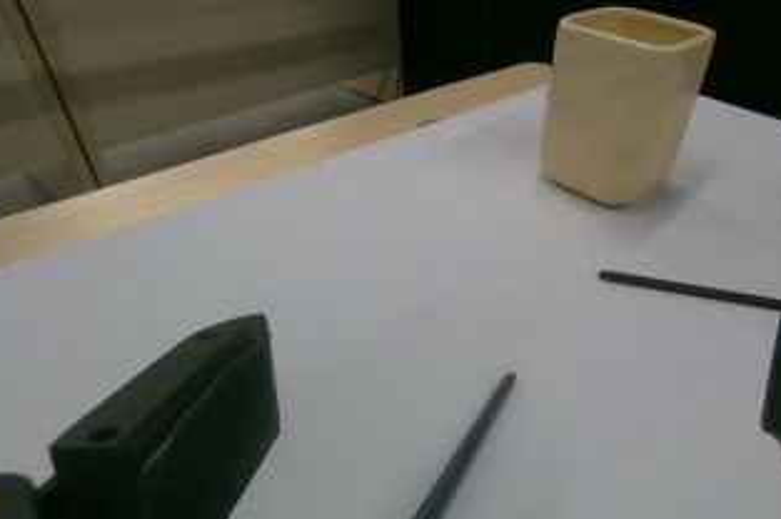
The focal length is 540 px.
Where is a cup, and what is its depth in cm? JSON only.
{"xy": [622, 103], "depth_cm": 33.2}
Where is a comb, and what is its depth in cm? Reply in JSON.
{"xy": [739, 298], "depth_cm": 31.0}
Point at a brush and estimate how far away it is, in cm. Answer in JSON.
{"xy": [445, 495], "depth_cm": 20.6}
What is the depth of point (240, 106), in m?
1.447
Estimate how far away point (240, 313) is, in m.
0.279
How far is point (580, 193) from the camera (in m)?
0.389
